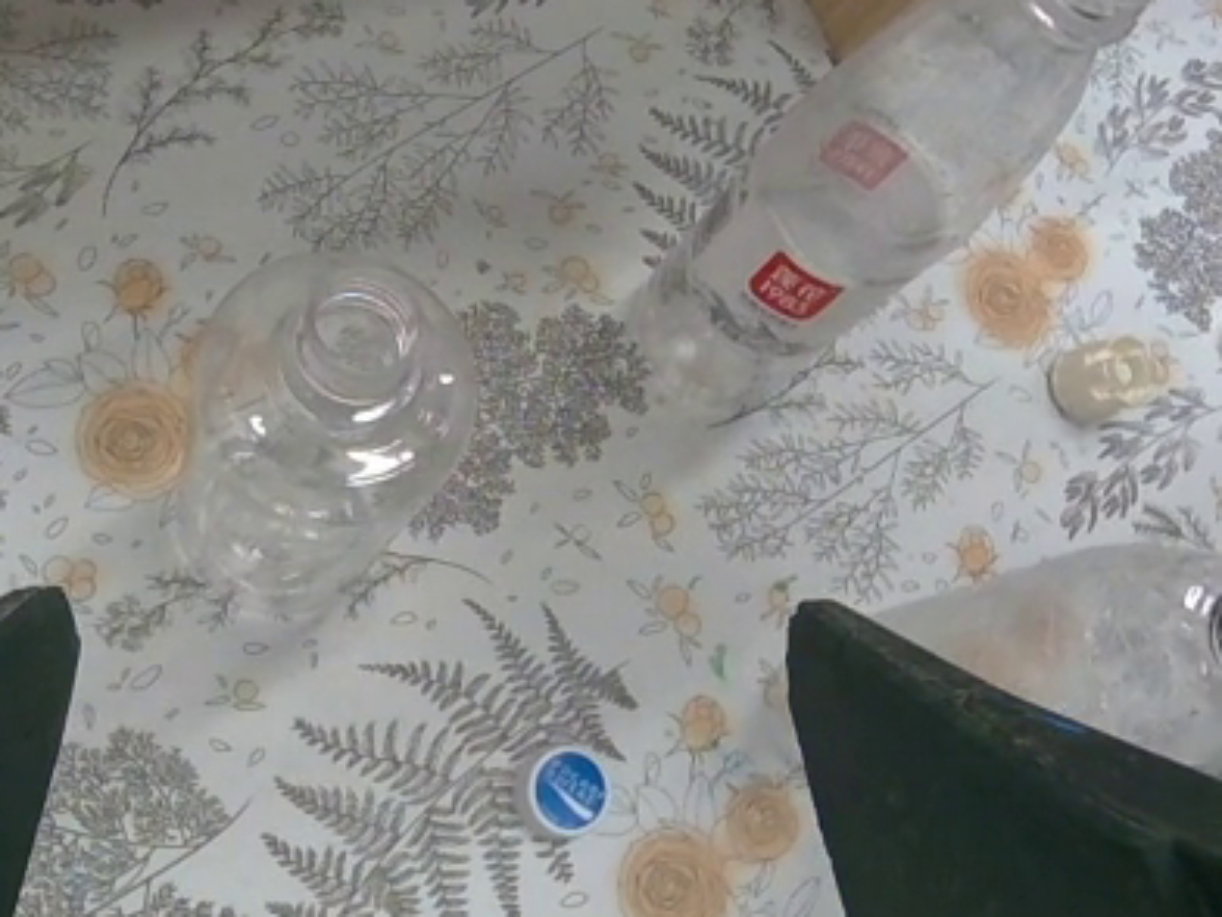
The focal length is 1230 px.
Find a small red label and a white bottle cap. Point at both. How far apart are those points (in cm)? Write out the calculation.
Small red label: pixel (784, 285), depth ≈ 37.9 cm
White bottle cap: pixel (562, 790), depth ≈ 40.0 cm
Difference in the image plane ≈ 17.5 cm
Depth difference = 40.0 - 37.9 = 2.1 cm
Total distance = sqrt(difference in the image plane^2 + depth difference^2) = sqrt(17.5^2 + 2.1^2) = 17.6 cm
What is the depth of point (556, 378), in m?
0.458
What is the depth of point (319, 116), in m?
0.465
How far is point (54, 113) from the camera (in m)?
0.440
